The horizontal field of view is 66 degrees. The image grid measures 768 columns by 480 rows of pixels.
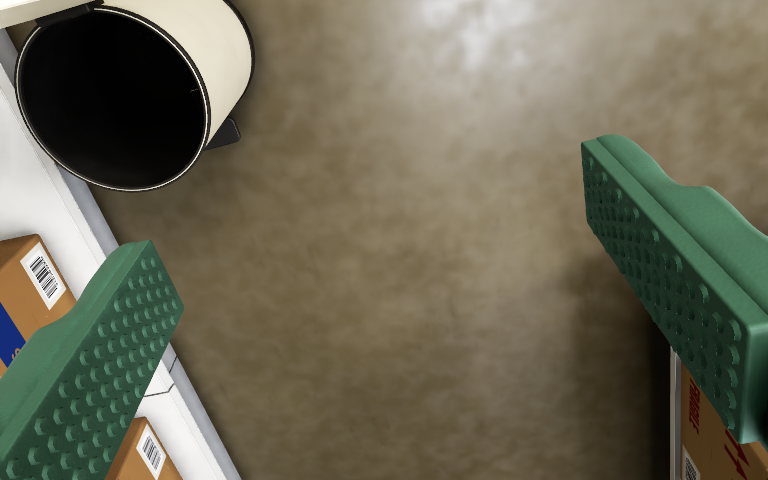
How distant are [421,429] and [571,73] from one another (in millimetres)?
958

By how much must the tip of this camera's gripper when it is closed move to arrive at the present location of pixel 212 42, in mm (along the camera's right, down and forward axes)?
(-244, -283, 710)

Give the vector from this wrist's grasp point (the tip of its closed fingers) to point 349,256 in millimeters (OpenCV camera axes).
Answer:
(-72, 38, 1149)

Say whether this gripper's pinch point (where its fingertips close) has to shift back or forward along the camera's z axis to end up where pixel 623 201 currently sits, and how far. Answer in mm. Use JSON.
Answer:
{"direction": "back", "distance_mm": 32}

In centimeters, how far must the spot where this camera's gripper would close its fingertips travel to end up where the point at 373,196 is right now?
108.3

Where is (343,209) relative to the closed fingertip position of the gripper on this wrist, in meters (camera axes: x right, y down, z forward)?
(-0.081, -0.062, 1.093)

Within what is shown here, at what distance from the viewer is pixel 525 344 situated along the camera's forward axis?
142.3cm

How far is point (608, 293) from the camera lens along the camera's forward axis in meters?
1.35

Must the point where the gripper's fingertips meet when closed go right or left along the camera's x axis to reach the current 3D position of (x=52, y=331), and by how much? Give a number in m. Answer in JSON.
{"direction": "left", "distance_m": 0.061}

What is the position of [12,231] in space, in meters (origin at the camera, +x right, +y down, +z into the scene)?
(-0.693, -0.016, 1.107)

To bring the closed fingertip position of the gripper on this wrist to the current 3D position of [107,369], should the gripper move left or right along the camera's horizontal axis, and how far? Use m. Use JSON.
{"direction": "left", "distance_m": 0.051}

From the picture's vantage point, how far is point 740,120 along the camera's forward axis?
116.0cm

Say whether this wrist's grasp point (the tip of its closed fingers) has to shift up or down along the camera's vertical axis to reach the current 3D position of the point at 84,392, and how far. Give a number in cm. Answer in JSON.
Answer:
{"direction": "down", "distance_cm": 3.0}

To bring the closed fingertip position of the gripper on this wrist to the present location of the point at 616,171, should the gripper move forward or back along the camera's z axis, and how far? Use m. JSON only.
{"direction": "back", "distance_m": 0.027}

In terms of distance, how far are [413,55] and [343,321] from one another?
62.2 cm

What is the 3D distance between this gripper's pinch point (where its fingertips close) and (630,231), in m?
0.06

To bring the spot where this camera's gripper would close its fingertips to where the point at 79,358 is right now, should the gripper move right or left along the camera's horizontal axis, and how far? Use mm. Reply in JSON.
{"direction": "left", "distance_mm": 53}

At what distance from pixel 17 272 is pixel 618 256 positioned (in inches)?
44.80

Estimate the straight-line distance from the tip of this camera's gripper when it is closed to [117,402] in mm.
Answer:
66

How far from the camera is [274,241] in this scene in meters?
1.27
